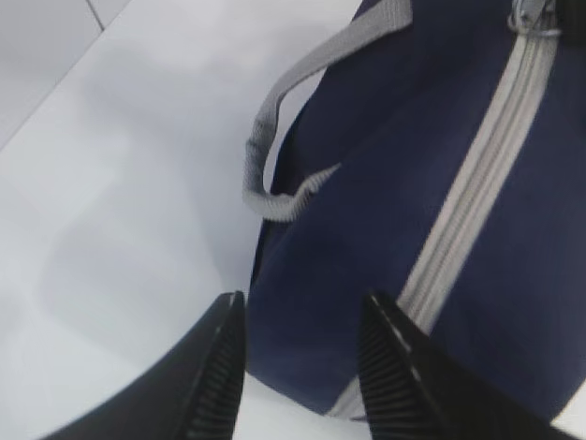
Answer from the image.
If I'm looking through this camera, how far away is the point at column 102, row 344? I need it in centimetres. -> Around 35.7 centimetres.
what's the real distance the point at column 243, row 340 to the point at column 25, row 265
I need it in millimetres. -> I'd say 332 millimetres.
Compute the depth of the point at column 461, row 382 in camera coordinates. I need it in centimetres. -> 7.8 centimetres.
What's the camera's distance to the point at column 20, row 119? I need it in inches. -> It's 16.2 inches away.
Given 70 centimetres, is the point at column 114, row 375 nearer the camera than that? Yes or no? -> yes
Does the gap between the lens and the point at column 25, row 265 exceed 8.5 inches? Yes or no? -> yes
